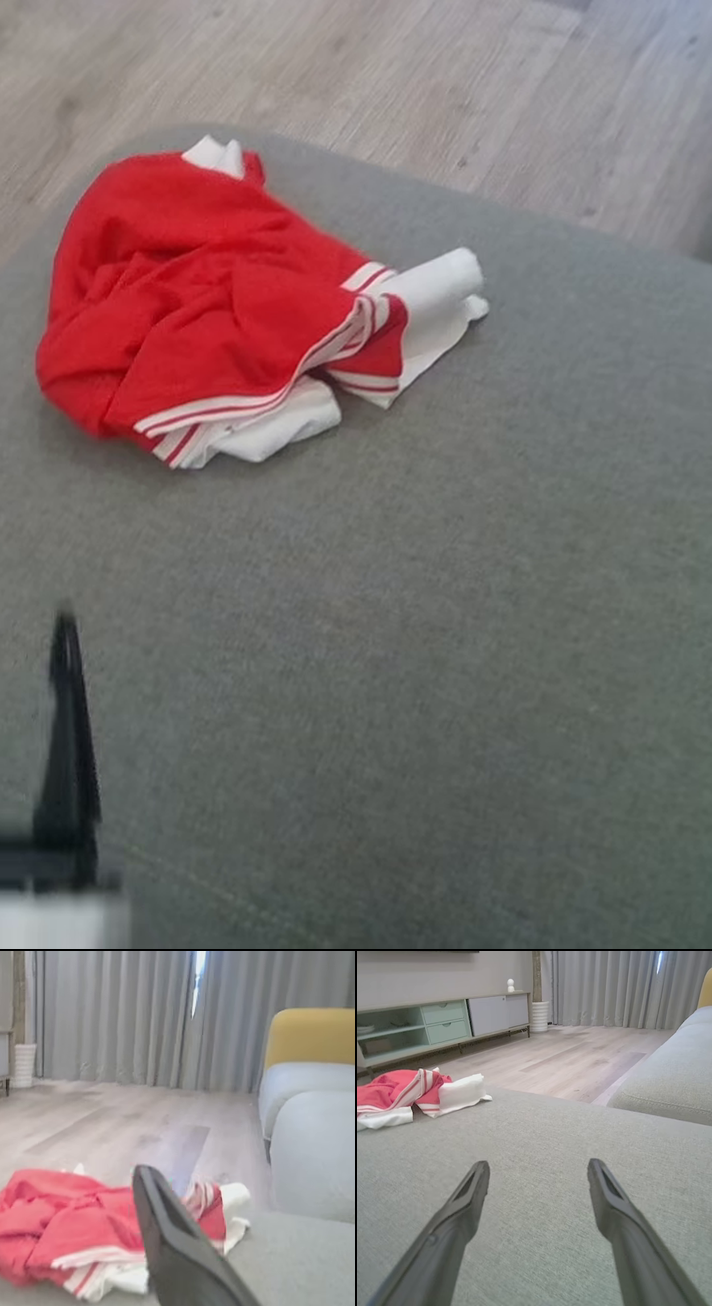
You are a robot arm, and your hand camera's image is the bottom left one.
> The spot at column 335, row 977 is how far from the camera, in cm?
I'd say 370 centimetres.
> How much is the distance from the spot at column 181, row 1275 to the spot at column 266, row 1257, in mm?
My estimate is 368 millimetres.
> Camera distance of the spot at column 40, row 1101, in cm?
The depth is 297 centimetres.
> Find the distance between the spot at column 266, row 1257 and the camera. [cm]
Somewhere near 43 centimetres.
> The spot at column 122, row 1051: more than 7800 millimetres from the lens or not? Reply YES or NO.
NO
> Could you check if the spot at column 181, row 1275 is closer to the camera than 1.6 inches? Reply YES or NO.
NO
